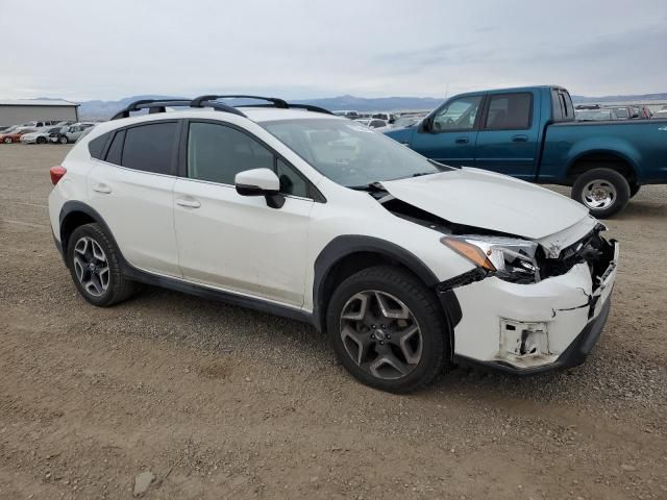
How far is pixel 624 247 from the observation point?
6.30 m

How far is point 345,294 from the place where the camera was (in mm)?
3096

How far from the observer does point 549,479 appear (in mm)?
2439

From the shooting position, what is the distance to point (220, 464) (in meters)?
2.58

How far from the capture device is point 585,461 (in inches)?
100

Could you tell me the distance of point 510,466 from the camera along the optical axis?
2.53 metres

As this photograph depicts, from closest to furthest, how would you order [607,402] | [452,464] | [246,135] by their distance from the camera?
1. [452,464]
2. [607,402]
3. [246,135]

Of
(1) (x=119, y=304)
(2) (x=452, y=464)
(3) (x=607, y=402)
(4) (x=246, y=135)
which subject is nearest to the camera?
(2) (x=452, y=464)

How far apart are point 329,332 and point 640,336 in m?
2.31

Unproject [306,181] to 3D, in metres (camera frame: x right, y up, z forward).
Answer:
(-0.16, 0.42, 3.27)

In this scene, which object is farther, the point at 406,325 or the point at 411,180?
the point at 411,180

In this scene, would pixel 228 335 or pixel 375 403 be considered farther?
pixel 228 335

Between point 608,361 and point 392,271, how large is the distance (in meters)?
1.68

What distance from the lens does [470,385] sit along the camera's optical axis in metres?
3.25

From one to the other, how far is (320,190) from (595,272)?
5.67 feet

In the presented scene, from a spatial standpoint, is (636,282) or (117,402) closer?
(117,402)

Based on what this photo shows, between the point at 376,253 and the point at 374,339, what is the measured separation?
500 mm

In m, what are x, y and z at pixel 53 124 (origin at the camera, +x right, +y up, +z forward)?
(-24.76, 11.11, 46.75)

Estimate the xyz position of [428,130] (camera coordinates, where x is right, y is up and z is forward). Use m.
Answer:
(1.67, 2.08, 9.23)

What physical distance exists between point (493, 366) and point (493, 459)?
46 cm

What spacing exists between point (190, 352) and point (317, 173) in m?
1.59

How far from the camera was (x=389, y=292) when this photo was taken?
9.62 ft

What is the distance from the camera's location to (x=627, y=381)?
127 inches
